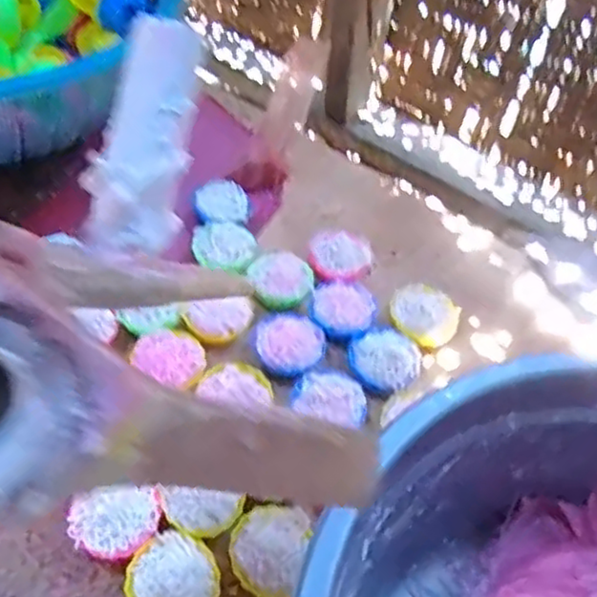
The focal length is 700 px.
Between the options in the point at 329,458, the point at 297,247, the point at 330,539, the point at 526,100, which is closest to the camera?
the point at 329,458

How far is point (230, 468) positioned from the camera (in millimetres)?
220

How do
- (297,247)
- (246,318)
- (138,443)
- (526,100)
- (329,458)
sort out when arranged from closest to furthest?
1. (138,443)
2. (329,458)
3. (246,318)
4. (297,247)
5. (526,100)

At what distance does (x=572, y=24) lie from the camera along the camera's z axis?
0.764 m

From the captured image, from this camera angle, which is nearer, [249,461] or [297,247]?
[249,461]

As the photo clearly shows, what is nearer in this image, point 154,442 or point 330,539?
point 154,442

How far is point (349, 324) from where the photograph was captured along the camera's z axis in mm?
621

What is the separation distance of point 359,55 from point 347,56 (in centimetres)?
2.5

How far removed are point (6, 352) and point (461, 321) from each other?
540 mm

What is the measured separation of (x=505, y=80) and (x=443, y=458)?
0.560 metres

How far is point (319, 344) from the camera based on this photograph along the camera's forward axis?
60.5 centimetres

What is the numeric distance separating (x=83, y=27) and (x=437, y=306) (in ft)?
1.565

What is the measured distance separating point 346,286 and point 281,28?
1.601 ft

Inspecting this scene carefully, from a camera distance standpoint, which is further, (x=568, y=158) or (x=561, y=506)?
(x=568, y=158)

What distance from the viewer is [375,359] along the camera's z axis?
1.970 feet

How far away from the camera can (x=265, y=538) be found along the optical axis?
1.624 ft

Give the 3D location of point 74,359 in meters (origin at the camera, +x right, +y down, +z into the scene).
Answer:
(-0.062, 0.017, 0.189)

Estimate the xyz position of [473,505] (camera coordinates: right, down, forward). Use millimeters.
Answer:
(121, 143, 505)

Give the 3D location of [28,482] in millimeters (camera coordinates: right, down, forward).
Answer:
(-75, 51, 193)

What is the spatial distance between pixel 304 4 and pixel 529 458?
69.0 centimetres

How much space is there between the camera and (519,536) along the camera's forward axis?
0.522 metres

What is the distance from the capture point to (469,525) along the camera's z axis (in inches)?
20.30

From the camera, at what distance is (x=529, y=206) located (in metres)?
0.843
